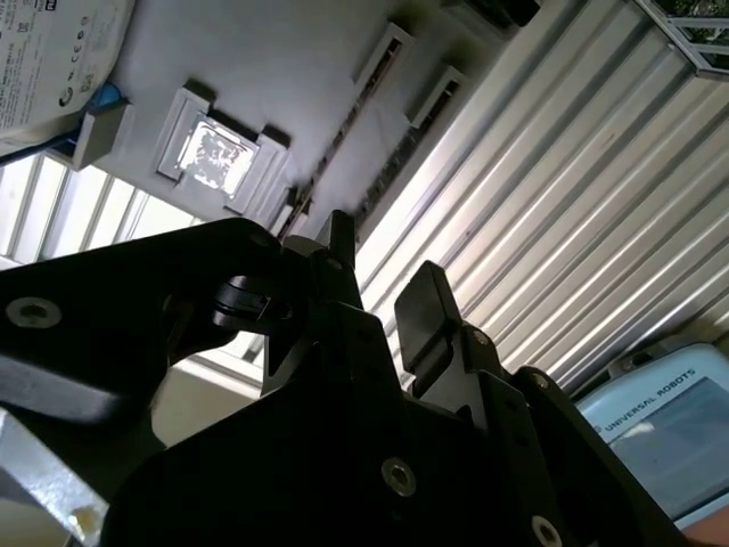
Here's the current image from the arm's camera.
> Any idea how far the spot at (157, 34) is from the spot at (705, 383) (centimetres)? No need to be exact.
About 43 centimetres.
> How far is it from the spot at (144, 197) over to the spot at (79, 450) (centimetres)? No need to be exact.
About 26 centimetres.
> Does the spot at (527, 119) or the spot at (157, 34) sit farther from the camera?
The spot at (527, 119).
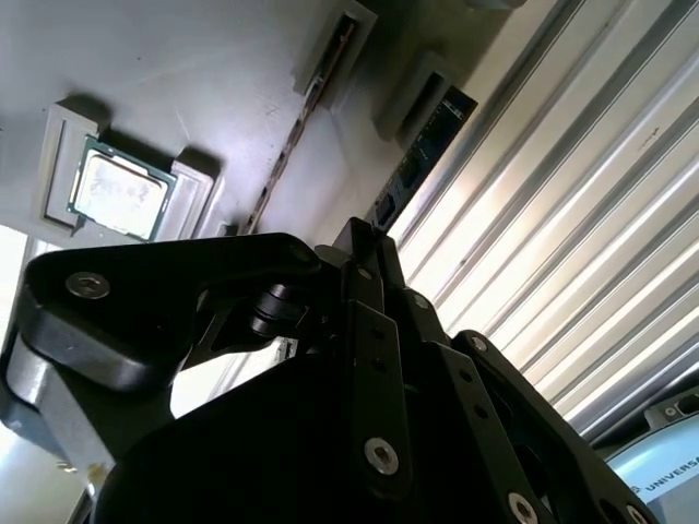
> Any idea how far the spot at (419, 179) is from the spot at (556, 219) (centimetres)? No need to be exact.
About 11 centimetres.
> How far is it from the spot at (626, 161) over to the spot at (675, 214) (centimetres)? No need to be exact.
About 5 centimetres.
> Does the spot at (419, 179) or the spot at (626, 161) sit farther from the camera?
The spot at (626, 161).
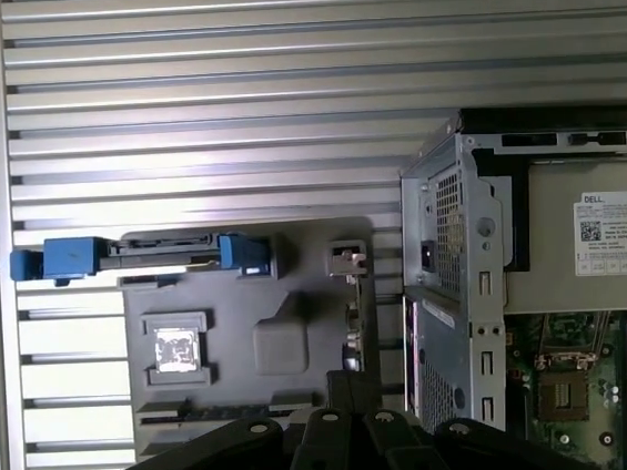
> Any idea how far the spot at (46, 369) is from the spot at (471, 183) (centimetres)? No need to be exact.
About 38 centimetres.
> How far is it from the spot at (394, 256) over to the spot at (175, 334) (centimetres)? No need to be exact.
About 20 centimetres.
